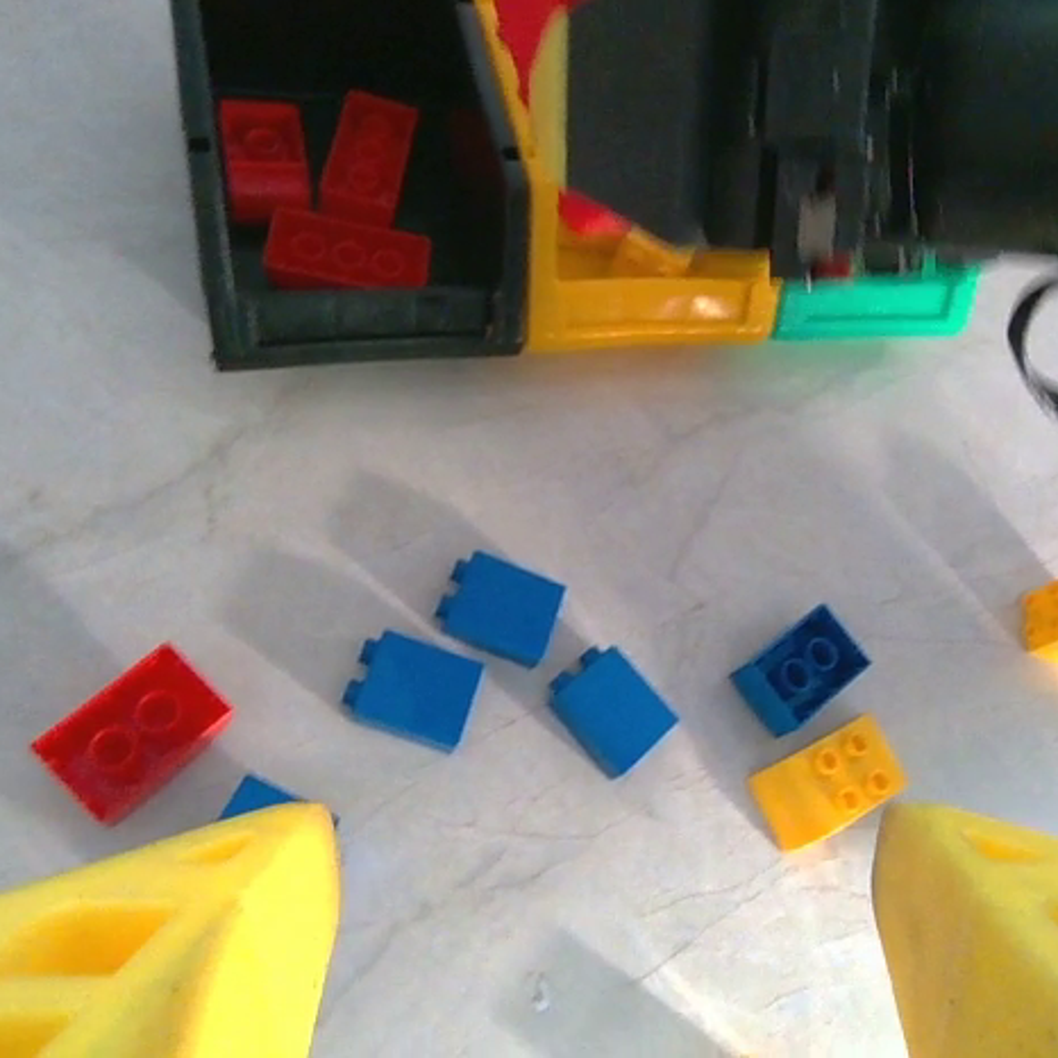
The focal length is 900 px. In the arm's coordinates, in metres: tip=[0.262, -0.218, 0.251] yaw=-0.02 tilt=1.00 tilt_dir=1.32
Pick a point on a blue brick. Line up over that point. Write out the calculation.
Blue brick: pixel (616, 716)
Where the gripper would land: (360, 961)
Gap right in the image ~ 0.080 m
Gap up in the image ~ 0.083 m
Image right, in the arm's axes = (cos(yaw), sin(yaw)) = (cos(-0.02), sin(-0.02)) = (1.000, -0.020)
Image up, in the arm's axes = (-sin(yaw), cos(yaw)) = (0.020, 1.000)
Move = gap right * image right + gap up * image up = 0.080 * (1.000, -0.020) + 0.083 * (0.020, 1.000) = (0.082, 0.081) m
Goal = tip + move = (0.262, -0.218) + (0.082, 0.081) = (0.344, -0.137) m
Length of the move = sqrt(0.082**2 + 0.081**2) = 0.115 m
Lined up already (within 0.02 m)? 0.115 >= 0.02, so no
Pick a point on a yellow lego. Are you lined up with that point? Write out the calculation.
Yellow lego: pixel (818, 791)
Where the gripper would land: (360, 961)
Gap right in the image ~ 0.160 m
Gap up in the image ~ 0.059 m
Image right, in the arm's axes = (cos(yaw), sin(yaw)) = (cos(-0.02), sin(-0.02)) = (1.000, -0.020)
Image up, in the arm's axes = (-sin(yaw), cos(yaw)) = (0.020, 1.000)
Move = gap right * image right + gap up * image up = 0.160 * (1.000, -0.020) + 0.059 * (0.020, 1.000) = (0.161, 0.056) m
Goal = tip + move = (0.262, -0.218) + (0.161, 0.056) = (0.423, -0.162) m
Length of the move = sqrt(0.161**2 + 0.056**2) = 0.170 m
Lined up (within 0.02 m)? 0.170 >= 0.02, so no
